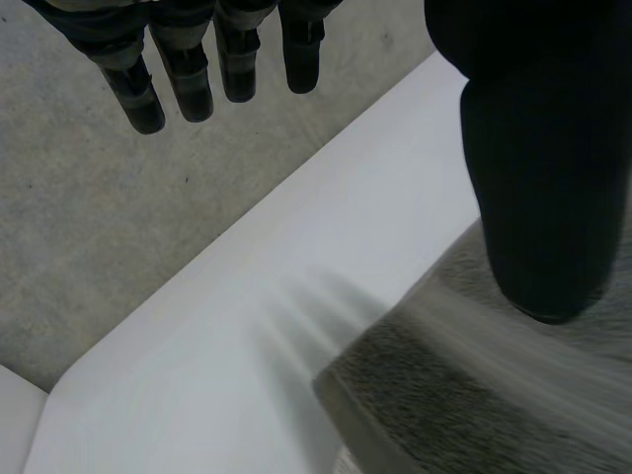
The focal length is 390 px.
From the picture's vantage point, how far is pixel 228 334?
0.39 m

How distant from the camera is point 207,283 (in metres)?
0.51

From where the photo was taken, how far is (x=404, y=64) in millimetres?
700

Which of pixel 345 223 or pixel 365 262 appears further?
pixel 345 223

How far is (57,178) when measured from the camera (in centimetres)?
51.6

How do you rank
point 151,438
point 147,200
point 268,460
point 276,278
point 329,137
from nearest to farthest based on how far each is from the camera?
point 268,460 < point 151,438 < point 276,278 < point 147,200 < point 329,137

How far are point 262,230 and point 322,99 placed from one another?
10.43 inches

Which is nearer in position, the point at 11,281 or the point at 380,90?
the point at 11,281

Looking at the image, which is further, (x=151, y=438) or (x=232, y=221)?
(x=232, y=221)

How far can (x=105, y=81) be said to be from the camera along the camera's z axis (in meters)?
0.52

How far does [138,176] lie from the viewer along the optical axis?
0.56m

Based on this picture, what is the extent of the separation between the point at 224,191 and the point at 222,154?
0.186 ft

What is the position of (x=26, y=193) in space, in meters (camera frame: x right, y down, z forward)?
(-0.383, -0.062, 0.506)

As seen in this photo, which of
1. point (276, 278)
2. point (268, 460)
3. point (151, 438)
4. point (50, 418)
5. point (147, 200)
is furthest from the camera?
point (147, 200)

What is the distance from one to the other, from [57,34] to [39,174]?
17.9cm

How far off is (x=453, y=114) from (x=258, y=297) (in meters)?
0.32

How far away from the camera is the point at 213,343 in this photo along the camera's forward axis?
0.39 meters

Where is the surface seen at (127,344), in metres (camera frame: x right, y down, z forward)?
(-0.250, 0.137, 0.509)

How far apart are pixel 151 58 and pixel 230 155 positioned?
0.552 ft

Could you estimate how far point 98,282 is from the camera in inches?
22.30

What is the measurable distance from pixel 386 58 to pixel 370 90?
0.208ft

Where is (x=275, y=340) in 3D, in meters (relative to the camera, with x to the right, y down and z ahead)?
(-0.036, 0.086, 0.335)

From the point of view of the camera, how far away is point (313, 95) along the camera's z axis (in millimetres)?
641
